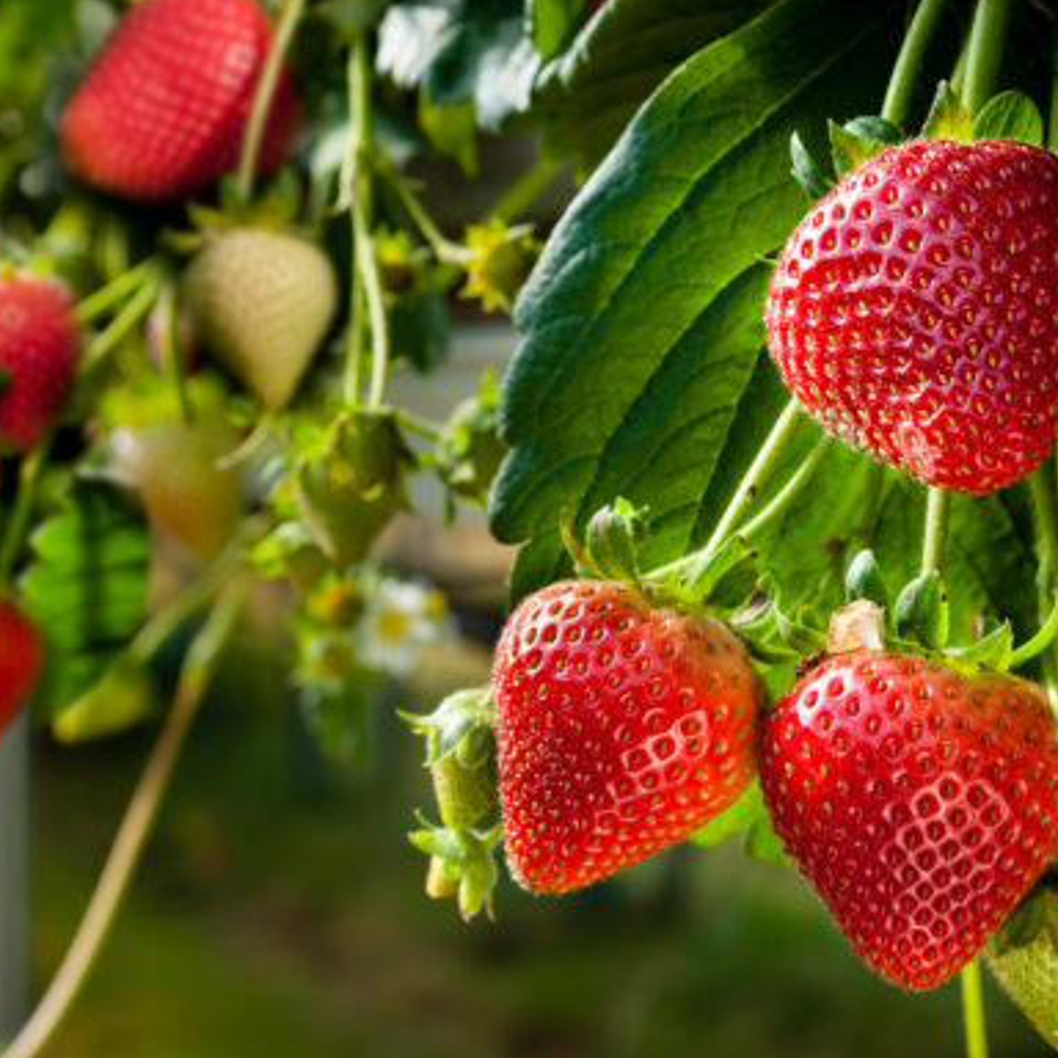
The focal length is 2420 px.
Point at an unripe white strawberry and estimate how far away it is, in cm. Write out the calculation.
Pixel: (263, 307)
Endpoints: (246, 230), (282, 406)
Size in the image = sqrt((282 - 246)^2 + (406 - 230)^2) = 180 px
Actual size ≈ 2.8 cm
Distance from the camera = focal length * actual size / size in the image = 2420 * 2.8 / 180 = 37.6 cm
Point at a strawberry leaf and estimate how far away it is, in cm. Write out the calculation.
Pixel: (86, 588)
Endpoints: (64, 706), (103, 483)
Size in the image = sqrt((103 - 64)^2 + (706 - 483)^2) = 226 px
Actual size ≈ 3.9 cm
Distance from the camera = focal length * actual size / size in the image = 2420 * 3.9 / 226 = 41.8 cm
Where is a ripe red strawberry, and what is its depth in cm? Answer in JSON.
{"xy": [949, 307], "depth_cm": 26.1}
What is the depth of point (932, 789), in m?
0.269
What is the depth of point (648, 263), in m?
0.298
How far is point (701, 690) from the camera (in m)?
0.277
